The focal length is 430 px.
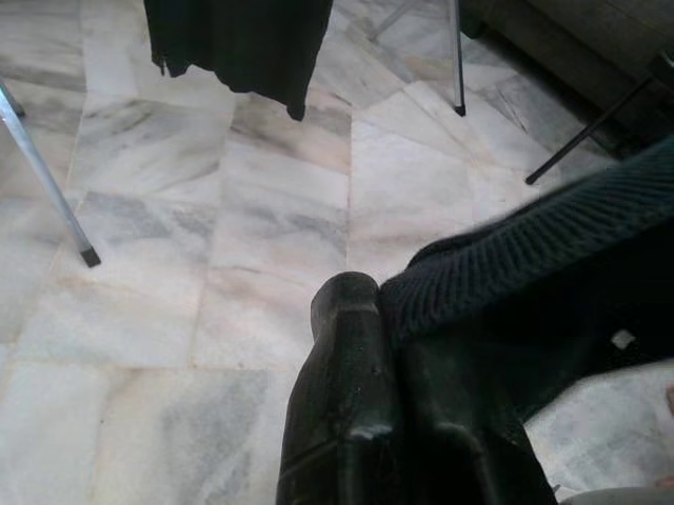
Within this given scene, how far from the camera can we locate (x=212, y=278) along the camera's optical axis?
810mm

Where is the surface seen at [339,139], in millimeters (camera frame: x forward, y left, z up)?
(1110, 8, 298)

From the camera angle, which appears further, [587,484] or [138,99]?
[138,99]

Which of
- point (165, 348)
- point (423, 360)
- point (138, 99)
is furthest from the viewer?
point (138, 99)

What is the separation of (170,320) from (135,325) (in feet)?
0.184

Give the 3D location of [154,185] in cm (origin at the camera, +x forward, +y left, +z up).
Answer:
(90.0, 40.0, 14.4)

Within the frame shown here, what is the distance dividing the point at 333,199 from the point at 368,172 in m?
0.140

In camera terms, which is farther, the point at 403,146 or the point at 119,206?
the point at 403,146

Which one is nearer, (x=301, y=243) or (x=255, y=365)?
(x=255, y=365)

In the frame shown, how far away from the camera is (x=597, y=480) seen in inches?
29.45

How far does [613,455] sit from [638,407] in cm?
13.0

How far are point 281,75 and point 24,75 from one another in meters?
0.646

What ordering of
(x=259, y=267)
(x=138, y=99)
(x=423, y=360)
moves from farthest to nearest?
(x=138, y=99)
(x=259, y=267)
(x=423, y=360)

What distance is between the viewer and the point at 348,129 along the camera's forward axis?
1.141 meters

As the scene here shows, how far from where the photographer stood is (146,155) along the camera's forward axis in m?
0.941

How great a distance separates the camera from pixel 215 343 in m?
0.743

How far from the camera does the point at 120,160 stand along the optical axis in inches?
36.17

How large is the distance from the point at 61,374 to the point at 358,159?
76.8 cm

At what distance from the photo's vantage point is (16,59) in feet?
3.385

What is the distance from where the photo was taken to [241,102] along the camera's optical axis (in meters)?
1.114

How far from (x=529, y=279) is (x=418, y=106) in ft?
4.274

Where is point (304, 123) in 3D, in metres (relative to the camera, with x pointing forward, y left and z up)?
(1.117, 0.099, 0.341)

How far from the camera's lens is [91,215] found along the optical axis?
2.720 ft
